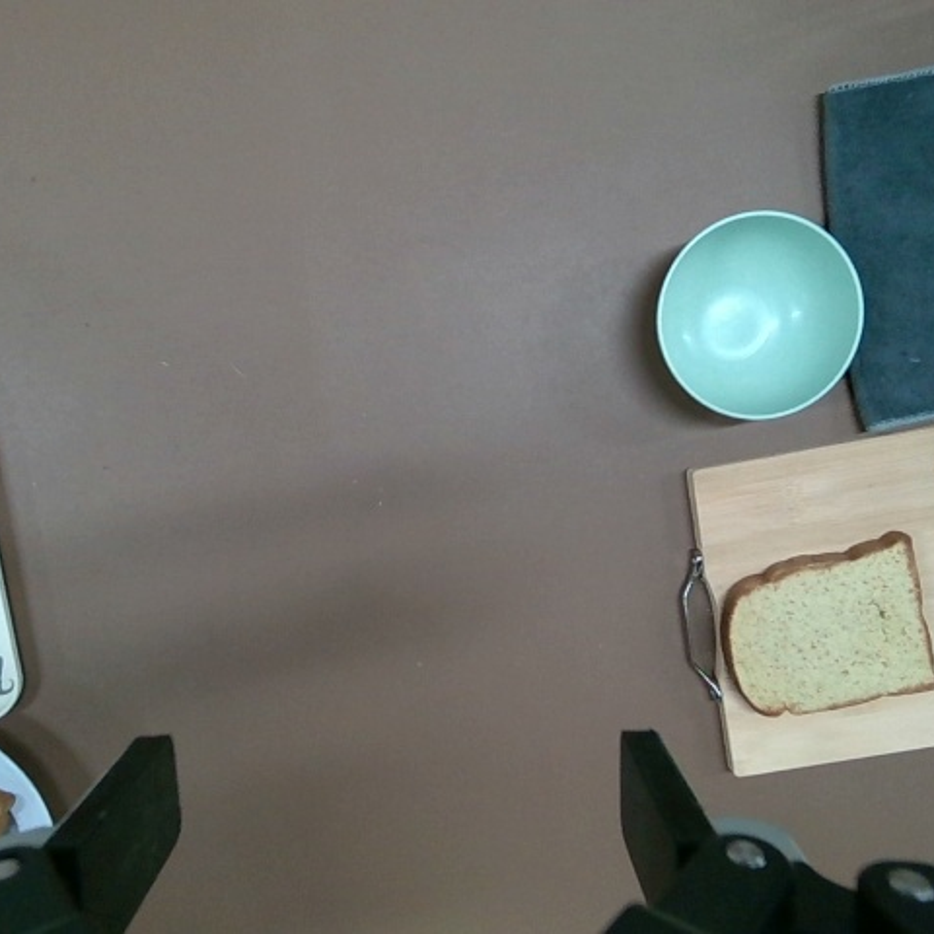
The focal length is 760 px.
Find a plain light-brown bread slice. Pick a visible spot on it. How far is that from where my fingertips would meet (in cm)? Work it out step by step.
Where the fingertips would meet: at (400, 743), depth ≈ 16.4 cm
Plain light-brown bread slice: at (824, 631), depth ≈ 53.6 cm
Forward = object depth - fingertip depth = 53.6 - 16.4 = 37.2 cm
Right of the fingertips ≈ 27.9 cm
Down from the fingertips ≈ 5.6 cm
Distance = √(forward² + right² + down²) = √(37.2² + 27.9² + 5.6²) = 46.8 cm
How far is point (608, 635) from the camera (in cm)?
56.6
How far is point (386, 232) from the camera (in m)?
0.538
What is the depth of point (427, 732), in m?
0.576
